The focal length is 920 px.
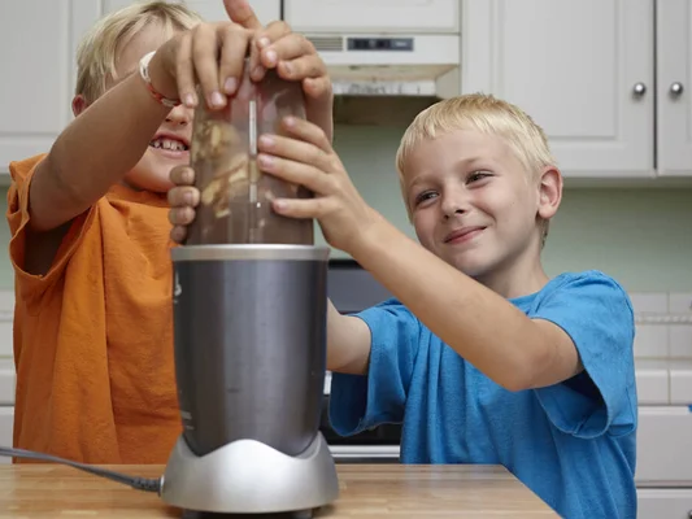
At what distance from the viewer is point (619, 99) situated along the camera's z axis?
2329 millimetres

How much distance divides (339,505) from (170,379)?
440 mm

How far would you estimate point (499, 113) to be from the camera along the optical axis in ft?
3.49

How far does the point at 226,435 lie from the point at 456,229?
492 millimetres

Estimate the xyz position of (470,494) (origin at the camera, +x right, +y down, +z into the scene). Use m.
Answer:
(0.08, 0.16, 0.63)

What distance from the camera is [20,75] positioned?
2.29m

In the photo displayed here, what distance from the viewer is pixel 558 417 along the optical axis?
31.6 inches

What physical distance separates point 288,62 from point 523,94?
5.99ft

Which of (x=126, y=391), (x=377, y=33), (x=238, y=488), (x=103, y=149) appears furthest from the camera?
(x=377, y=33)

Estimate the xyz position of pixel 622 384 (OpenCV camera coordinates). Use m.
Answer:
(0.24, 0.11, 0.79)

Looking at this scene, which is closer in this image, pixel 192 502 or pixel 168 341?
pixel 192 502

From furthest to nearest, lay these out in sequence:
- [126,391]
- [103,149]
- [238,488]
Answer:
[126,391] > [103,149] > [238,488]

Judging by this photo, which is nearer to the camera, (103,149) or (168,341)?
(103,149)

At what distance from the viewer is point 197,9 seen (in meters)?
2.28

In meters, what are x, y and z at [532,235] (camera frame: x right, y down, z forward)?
(0.22, -0.03, 1.06)

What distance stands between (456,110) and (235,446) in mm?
588

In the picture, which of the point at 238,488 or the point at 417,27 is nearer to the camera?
the point at 238,488

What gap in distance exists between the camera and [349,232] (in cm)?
62

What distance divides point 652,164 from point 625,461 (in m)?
1.58

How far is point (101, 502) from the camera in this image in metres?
0.59

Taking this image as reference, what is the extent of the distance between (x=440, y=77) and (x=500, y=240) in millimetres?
1438

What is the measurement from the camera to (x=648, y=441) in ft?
6.65

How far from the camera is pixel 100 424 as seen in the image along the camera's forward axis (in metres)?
0.96
